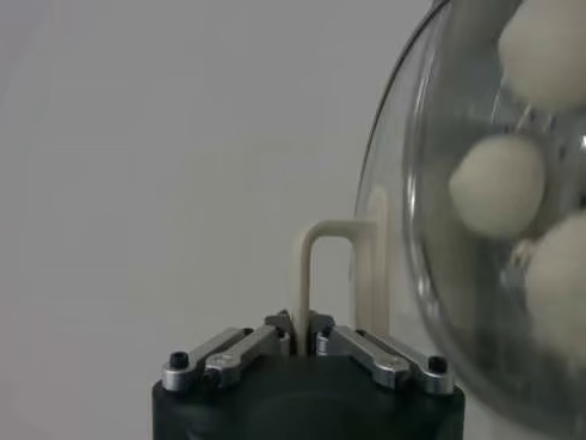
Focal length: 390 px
The surface at (67, 47) and the surface at (331, 60) are 359 mm apart.
The estimated depth of the surface at (60, 176) from the camera is 505 mm.
As far as I can tell, the surface at (265, 289) is 499 mm from the camera.
The surface at (265, 289) lies at a distance from the surface at (92, 91) of about 351 mm.
The Euclidean distance from the surface at (239, 312) to the surface at (60, 176) measures 295 mm.
